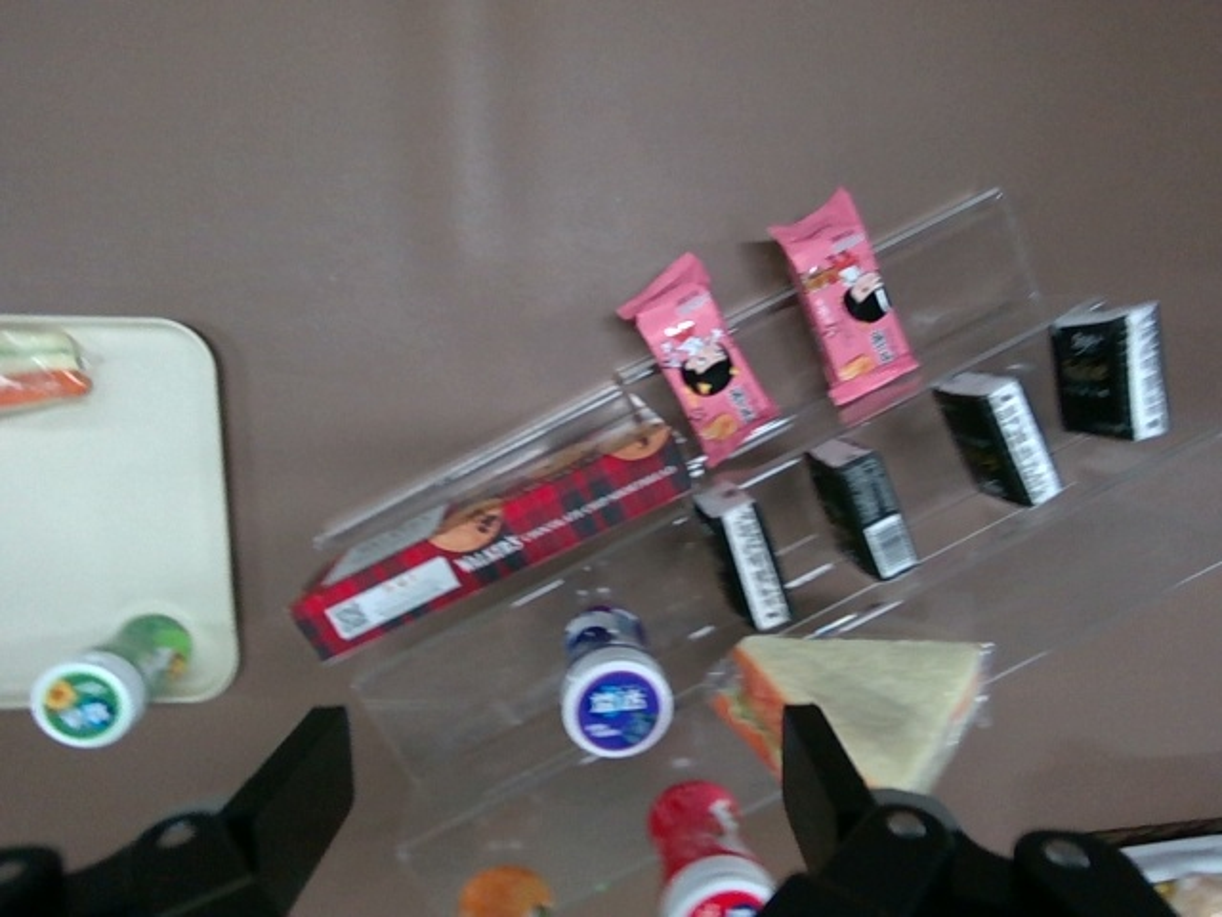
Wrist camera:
**The sandwich seen at (898, 698) — depth?
(A) 650mm (B) 352mm**
(B) 352mm

**The blue-lidded jar — depth?
(A) 180mm (B) 373mm**
(B) 373mm

**The red biscuit box — depth?
(A) 698mm (B) 413mm**
(B) 413mm

**Give the true size of the red biscuit box along its longest axis.
(A) 369mm (B) 151mm (C) 236mm (D) 576mm**
(C) 236mm

**Would the red biscuit box make it through a 100mm-wide passage?
(A) Yes (B) No**
(A) Yes

